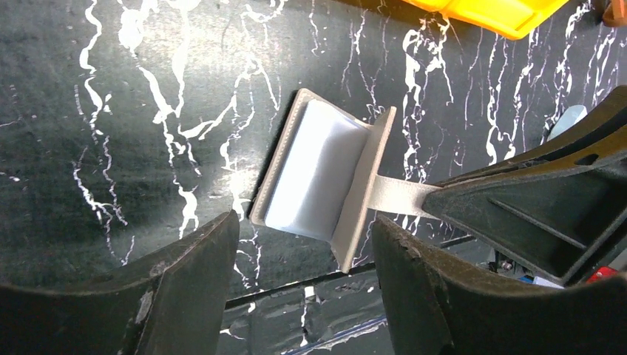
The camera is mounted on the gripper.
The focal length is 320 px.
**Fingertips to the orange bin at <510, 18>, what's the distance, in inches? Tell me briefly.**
The orange bin at <510, 18> lies roughly 10.9 inches from the fingertips.

